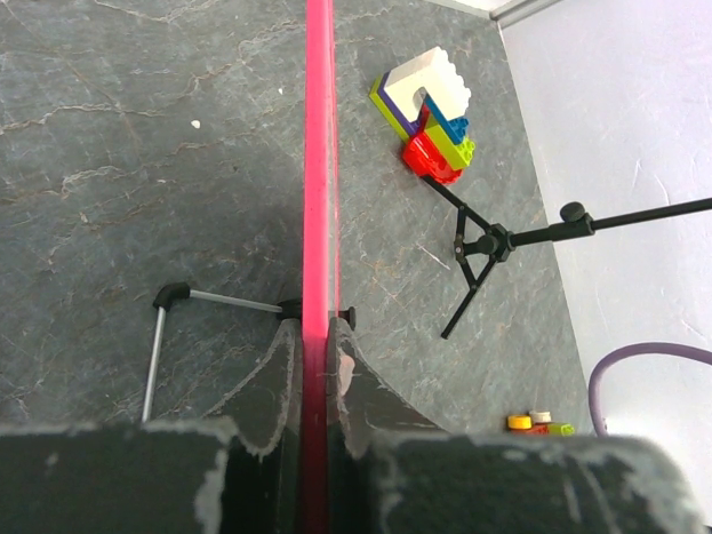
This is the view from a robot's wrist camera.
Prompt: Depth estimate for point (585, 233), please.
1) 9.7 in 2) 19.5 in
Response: 2

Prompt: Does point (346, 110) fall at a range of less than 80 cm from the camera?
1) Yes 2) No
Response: 1

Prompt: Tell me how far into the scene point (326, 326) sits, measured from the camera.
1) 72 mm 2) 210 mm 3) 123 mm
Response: 3

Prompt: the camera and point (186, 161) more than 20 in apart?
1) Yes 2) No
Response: 2

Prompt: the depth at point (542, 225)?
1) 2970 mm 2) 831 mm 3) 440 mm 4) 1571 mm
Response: 2

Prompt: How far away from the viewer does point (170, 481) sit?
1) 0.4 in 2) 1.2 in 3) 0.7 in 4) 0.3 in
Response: 2

